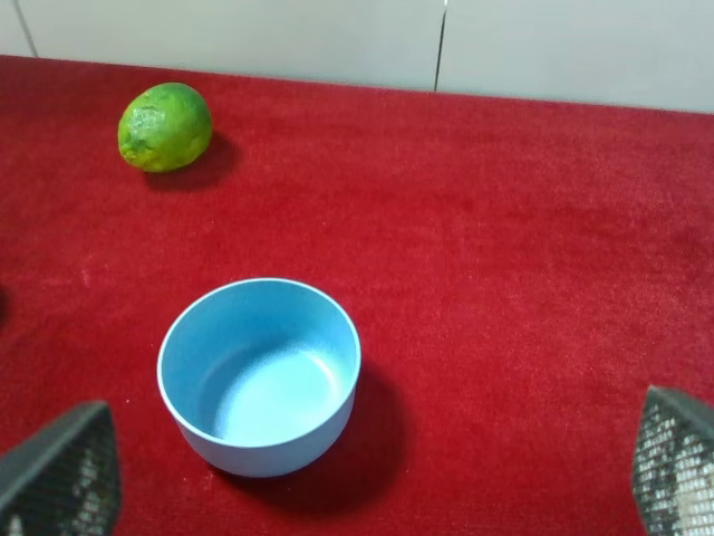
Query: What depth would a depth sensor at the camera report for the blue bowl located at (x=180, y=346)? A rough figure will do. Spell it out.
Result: forty centimetres
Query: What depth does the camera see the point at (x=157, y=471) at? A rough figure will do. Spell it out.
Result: forty centimetres
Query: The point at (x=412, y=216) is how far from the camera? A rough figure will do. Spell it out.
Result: fifty-five centimetres
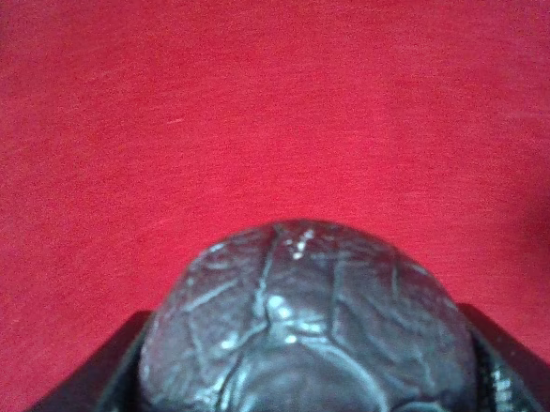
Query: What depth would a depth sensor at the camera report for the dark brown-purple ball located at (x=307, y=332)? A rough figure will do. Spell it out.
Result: eight centimetres
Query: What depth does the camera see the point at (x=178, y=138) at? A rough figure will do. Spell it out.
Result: twenty-nine centimetres
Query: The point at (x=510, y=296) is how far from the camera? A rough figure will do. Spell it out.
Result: twenty-eight centimetres
